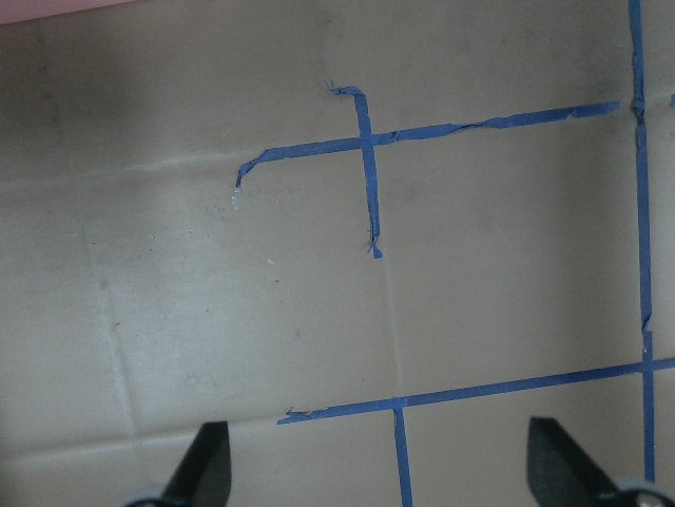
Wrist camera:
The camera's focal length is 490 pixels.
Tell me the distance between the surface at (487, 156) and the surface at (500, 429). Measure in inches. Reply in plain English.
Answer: A straight line from the surface at (487, 156) to the surface at (500, 429) would be 10.1 in long.
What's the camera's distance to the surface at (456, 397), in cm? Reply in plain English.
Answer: The surface at (456, 397) is at a depth of 46.2 cm.
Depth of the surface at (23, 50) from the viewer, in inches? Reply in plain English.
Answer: Along the camera's viewing axis, the surface at (23, 50) is 15.7 in out.
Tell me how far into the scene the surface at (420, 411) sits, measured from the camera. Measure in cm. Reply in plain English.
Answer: Seen from the camera, the surface at (420, 411) lies at a depth of 46.3 cm.
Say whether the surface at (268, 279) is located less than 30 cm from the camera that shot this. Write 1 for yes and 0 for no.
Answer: 0
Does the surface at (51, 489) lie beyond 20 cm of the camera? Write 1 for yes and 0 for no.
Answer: 1
